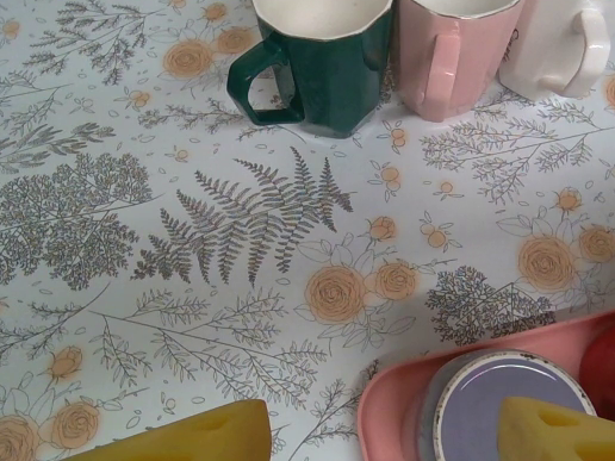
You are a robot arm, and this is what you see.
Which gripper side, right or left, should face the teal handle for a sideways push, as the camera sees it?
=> left
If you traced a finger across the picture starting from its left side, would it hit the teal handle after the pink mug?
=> no
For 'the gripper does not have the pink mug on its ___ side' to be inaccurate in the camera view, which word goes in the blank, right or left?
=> right
